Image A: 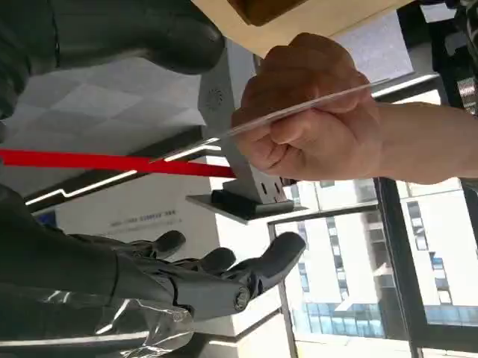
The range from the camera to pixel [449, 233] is 9.2 ft.
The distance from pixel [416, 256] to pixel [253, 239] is 4.9 ft.
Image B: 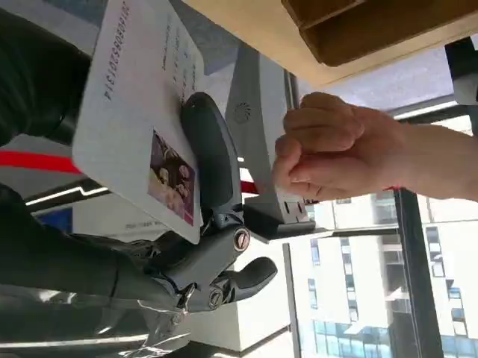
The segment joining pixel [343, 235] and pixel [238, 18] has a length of 10.6 ft.
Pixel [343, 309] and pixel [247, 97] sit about 9.1 ft from each other.
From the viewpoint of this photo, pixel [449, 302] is 9.0 ft away.
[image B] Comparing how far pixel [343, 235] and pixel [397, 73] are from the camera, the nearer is pixel [397, 73].
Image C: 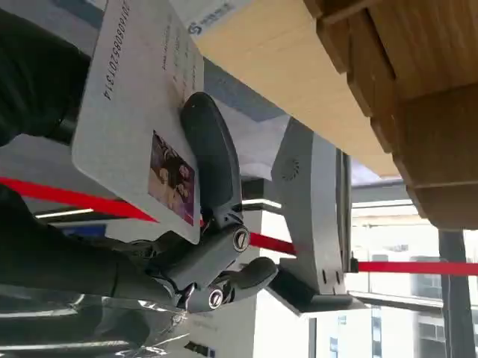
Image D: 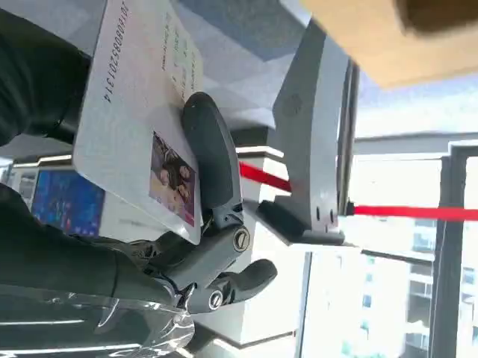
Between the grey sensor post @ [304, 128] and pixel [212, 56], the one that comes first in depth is the grey sensor post @ [304, 128].
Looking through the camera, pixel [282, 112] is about 4.2 ft away.
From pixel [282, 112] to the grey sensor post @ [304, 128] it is 0.4 ft.
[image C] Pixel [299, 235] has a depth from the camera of 3.9 ft.
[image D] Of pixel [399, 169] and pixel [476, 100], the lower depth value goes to pixel [476, 100].
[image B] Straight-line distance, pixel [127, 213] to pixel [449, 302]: 10.7 ft.
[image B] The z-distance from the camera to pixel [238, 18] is 1.2 ft.
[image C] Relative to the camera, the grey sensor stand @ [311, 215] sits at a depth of 3.9 ft.
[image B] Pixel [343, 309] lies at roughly 10.8 ft from the camera.
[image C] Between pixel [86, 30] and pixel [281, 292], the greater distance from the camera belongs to pixel [86, 30].
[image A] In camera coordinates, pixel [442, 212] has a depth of 9.3 ft.
